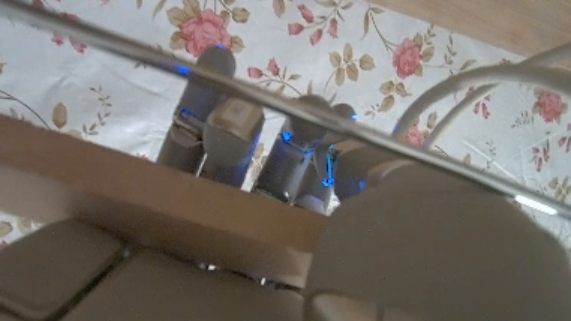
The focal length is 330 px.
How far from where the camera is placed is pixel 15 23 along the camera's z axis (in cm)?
34.5

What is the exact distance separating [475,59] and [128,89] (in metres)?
0.508

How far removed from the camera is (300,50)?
458 millimetres

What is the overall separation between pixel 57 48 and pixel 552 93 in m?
0.758

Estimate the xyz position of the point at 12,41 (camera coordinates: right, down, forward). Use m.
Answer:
(-0.298, -0.120, 0.346)

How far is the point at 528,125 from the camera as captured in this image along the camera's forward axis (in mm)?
621

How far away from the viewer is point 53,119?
1.212ft

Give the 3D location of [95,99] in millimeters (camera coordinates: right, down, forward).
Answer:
(-228, -66, 383)

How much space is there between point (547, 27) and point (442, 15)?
0.122 meters

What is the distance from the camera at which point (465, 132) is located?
571 millimetres

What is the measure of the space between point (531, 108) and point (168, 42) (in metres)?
0.593

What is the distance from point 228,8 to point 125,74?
5.70 inches

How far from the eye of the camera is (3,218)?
0.366 meters

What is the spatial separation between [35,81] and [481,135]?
2.101 feet

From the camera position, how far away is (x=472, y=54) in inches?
21.96

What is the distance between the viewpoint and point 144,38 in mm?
393

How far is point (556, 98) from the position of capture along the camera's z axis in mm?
644

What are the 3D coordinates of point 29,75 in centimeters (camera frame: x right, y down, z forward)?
(-29.0, -8.8, 35.7)
